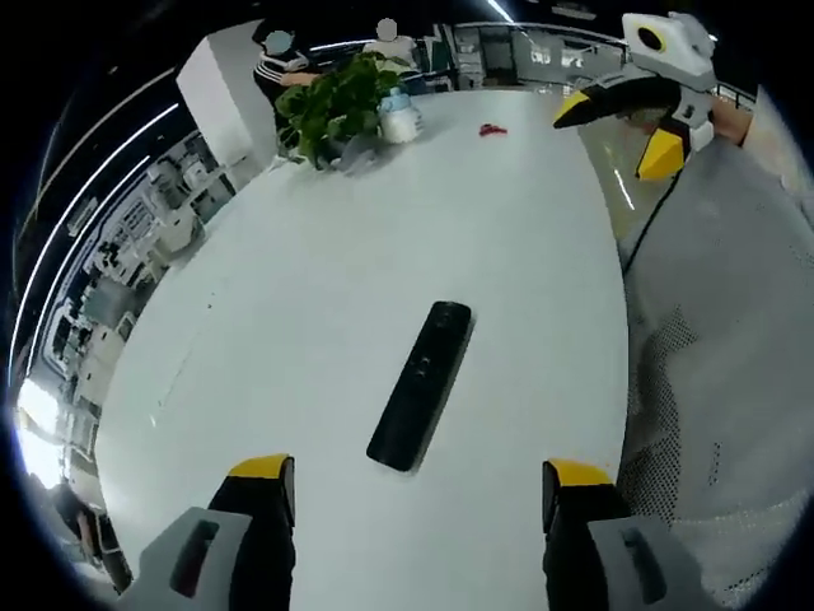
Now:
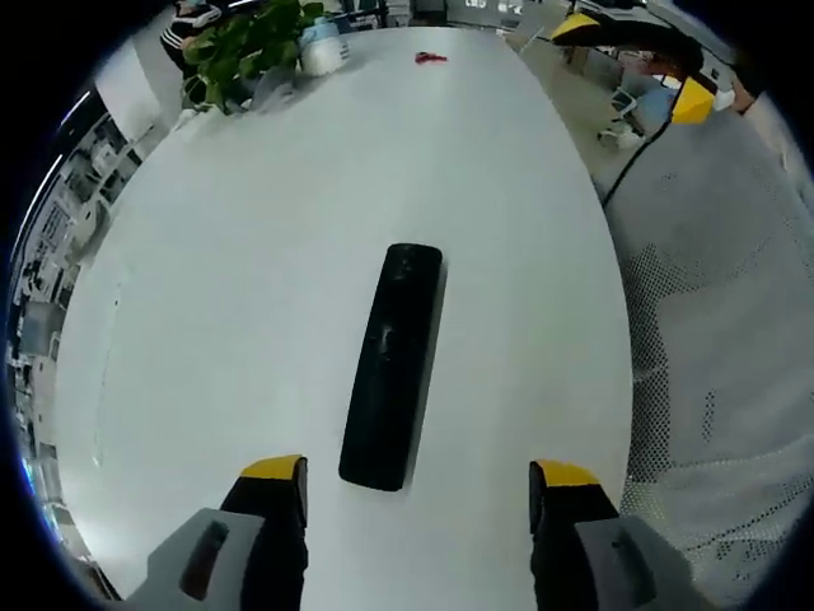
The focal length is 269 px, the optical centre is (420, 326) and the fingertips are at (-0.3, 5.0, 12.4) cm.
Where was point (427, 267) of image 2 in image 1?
[460, 320]
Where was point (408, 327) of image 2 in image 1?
[438, 359]
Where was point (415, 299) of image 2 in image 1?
[447, 341]
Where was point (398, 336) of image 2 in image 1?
[430, 364]
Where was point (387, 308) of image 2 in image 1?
[426, 345]
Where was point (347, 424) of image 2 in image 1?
[381, 418]
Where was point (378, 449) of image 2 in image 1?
[399, 438]
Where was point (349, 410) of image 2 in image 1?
[385, 409]
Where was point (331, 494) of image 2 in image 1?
[356, 469]
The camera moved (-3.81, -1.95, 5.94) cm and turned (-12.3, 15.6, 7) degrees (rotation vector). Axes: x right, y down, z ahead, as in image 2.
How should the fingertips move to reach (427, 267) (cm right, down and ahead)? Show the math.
In image 1: (460, 320)
Lens distortion: small
Without the rotation = (460, 320) rotated by (12.3, -15.6, -7) degrees = (382, 260)
Disparity in x = 382 - 427 = -45 px
Pixels from centre = 382 - 420 = -38 px
Depth = (focal length × move right - pixels from centre × move ahead) / disparity = (269 × (-3.81) - (-38) × 5.94) / (-45) = (-1024.89 - (-225.72)) / (-45) = -799.17 / (-45) = 17.8 cm
Right of the camera = (x - centre x) × depth / focal length = (427 - 420) × 17.8 / 269 = 0.5 cm
Down from the camera = (y - centre y) × depth / focal length = (267 - 326) × 17.8 / 269 = -3.9 cm
Offset = (right, down, depth) - fingertips = (0.5, -3.9, 17.8) - (-0.3, 5.0, 12.4) = (0.8, -8.9, 5.4) cm
Is that point where the fingertips would close? no
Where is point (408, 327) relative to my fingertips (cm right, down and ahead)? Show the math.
In image 1: (438, 359)
Lens distortion: small
Without the rotation = (438, 359) rotated by (12.3, -15.6, -7) degrees = (364, 303)
Disparity in x = 364 - 408 = -44 px
Pixels from centre = 364 - 420 = -56 px
Depth = (focal length × move right - pixels from centre × move ahead) / disparity = (269 × (-3.81) - (-56) × 5.94) / (-44) = (-1024.89 - (-332.64)) / (-44) = -692.25 / (-44) = 15.7 cm
Right of the camera = (x - centre x) × depth / focal length = (408 - 420) × 15.7 / 269 = -0.7 cm
Down from the camera = (y - centre y) × depth / focal length = (327 - 326) × 15.7 / 269 = 0.1 cm
Offset = (right, down, depth) - fingertips = (-0.7, 0.1, 15.7) - (-0.3, 5.0, 12.4) = (-0.4, -4.9, 3.3) cm
Is that point where the fingertips would close? no
